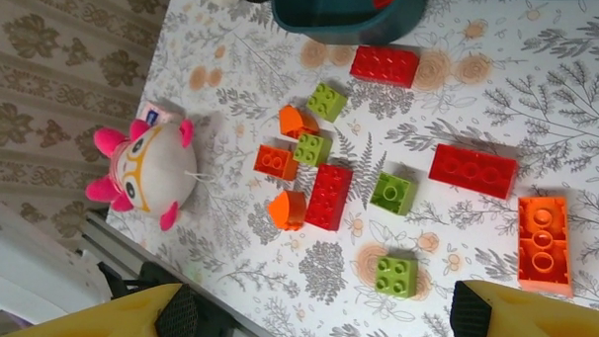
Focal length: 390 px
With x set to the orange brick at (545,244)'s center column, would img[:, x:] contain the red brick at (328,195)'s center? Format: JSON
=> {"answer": "no"}
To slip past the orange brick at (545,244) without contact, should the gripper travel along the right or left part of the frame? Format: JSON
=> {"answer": "left"}
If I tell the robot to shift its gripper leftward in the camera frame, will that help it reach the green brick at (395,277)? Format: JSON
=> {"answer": "no"}
